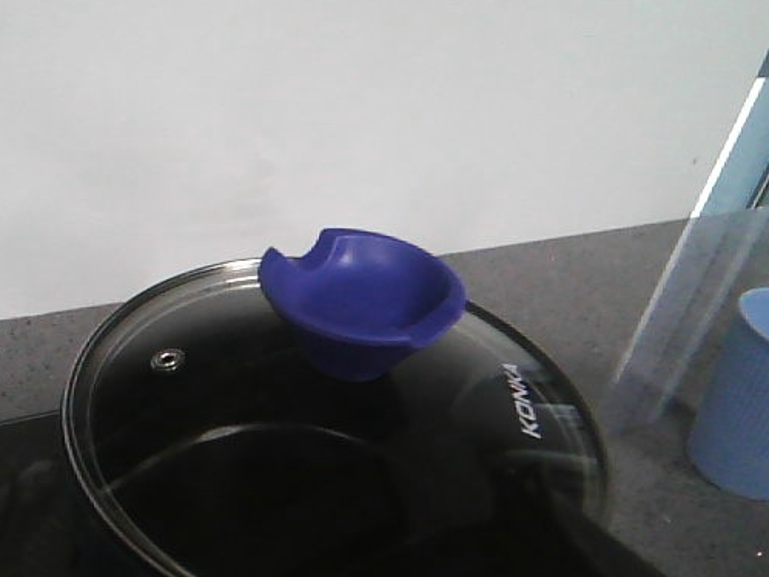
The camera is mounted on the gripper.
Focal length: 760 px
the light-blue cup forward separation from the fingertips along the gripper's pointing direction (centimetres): 28.0
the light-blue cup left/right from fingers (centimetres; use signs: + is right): 25.8
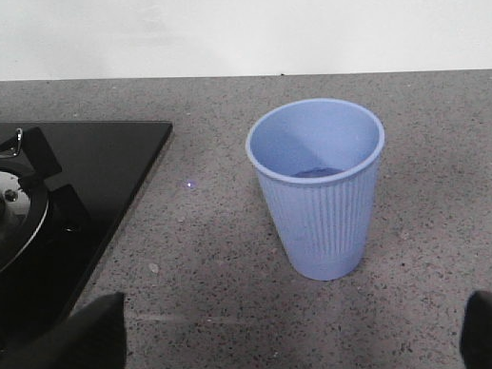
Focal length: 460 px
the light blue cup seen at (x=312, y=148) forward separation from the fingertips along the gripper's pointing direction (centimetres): 21.7
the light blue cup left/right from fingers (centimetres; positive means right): 1.1
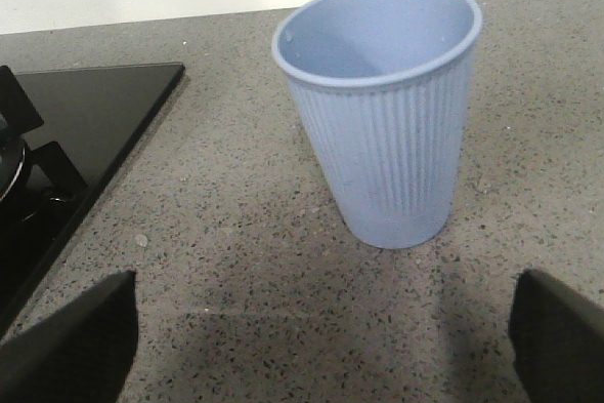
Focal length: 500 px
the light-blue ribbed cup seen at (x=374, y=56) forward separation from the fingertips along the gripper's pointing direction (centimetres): 14.8
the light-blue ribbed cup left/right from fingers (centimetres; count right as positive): 2.2
